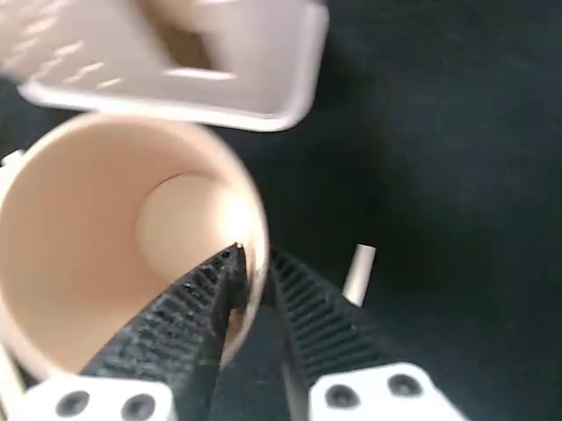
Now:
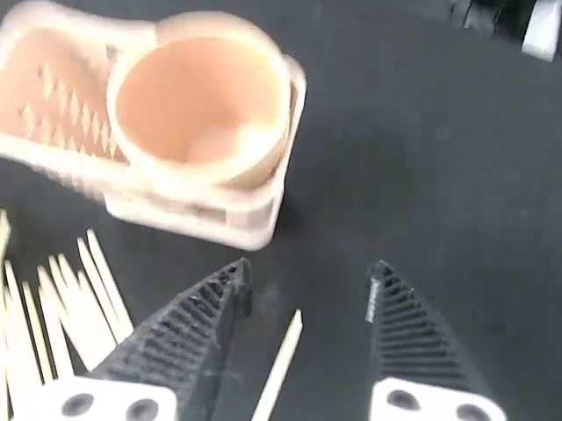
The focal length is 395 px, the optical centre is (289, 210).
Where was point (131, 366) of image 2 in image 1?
on the gripper
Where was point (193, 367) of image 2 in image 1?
on the gripper
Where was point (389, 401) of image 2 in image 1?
on the gripper
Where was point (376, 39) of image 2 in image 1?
out of view
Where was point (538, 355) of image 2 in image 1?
out of view
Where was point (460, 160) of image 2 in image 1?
out of view
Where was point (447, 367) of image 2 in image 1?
on the gripper
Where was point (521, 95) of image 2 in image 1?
out of view
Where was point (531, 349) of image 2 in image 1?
out of view
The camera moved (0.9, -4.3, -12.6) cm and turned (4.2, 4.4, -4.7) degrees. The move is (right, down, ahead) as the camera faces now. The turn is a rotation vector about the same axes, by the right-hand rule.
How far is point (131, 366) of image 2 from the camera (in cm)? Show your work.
Same point in image 1: it moves with the camera, so can't triangulate
Depth ~ 8.5 cm
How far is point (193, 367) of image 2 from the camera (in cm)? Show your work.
Same point in image 1: it moves with the camera, so can't triangulate
Depth ~ 8.7 cm
